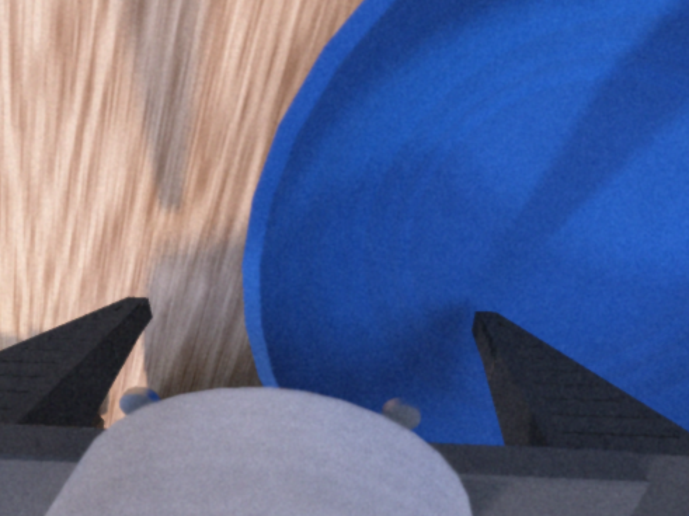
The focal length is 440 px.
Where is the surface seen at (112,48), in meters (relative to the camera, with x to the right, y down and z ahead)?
(-0.050, -0.046, 0.097)

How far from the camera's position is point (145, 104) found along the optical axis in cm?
10.2

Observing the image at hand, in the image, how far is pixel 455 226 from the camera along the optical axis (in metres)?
0.11

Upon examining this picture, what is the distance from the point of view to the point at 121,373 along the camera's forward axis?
140 mm

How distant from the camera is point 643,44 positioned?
84 mm

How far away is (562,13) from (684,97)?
0.04 metres

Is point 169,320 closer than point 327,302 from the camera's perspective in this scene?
No

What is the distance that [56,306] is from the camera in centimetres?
12.9

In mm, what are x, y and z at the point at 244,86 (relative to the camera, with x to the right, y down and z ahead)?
(-22, -38, 99)

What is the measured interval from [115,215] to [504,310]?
0.346ft

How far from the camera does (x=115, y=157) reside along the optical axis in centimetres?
10.8

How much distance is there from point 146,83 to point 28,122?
31mm

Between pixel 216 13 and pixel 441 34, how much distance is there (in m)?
0.05

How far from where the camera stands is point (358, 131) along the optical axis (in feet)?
0.27

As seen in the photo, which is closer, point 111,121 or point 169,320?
point 111,121

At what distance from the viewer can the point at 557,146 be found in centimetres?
9.8
